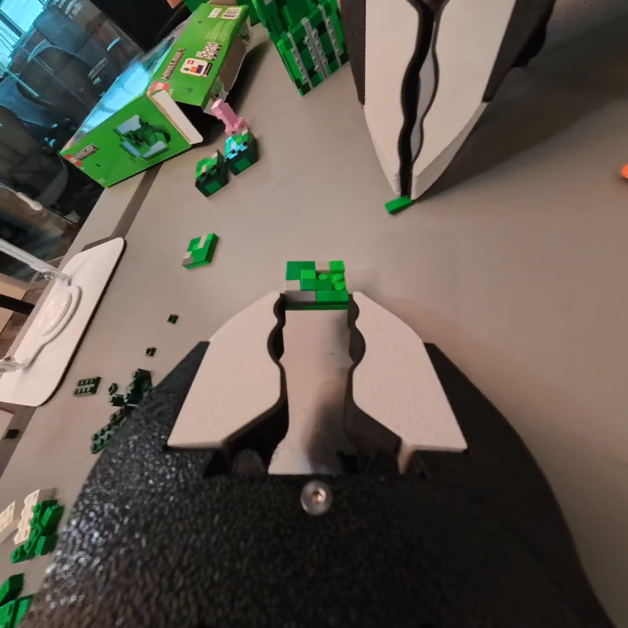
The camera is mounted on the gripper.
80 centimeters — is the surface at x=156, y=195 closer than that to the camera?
yes
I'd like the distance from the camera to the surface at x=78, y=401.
25.6 centimeters
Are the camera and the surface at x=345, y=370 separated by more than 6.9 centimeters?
yes
